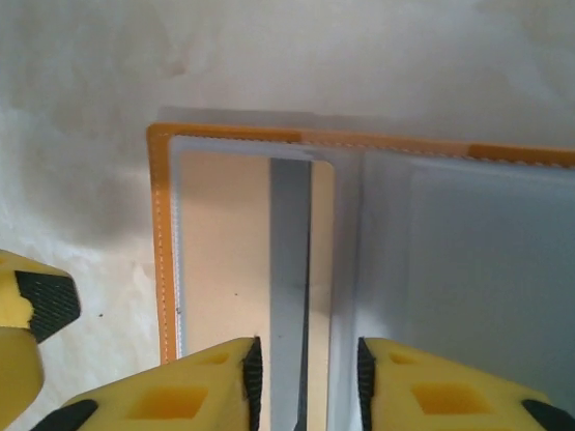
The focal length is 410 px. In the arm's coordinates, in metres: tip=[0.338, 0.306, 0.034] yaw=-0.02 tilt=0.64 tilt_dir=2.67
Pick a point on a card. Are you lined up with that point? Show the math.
Card: at (220, 251)
Where the gripper would land if it went straight down: (341, 331)
Gap right in the picture ≈ -0.041 m
Gap up in the picture ≈ 0.015 m
Picture right, in the arm's axes = (cos(yaw), sin(yaw)) = (cos(-0.02), sin(-0.02)) = (1.000, -0.020)
Picture up, in the arm's axes = (-sin(yaw), cos(yaw)) = (0.020, 1.000)
Move = gap right · picture right + gap up · picture up = -0.041 · (1.000, -0.020) + 0.015 · (0.020, 1.000) = (-0.041, 0.016) m
Target = tip + move = (0.338, 0.306) + (-0.041, 0.016) = (0.297, 0.322) m
Length of the move = √((-0.041)² + 0.016²) = 0.044 m
Lined up (within 0.02 m)? 0.044 ≥ 0.02, so no
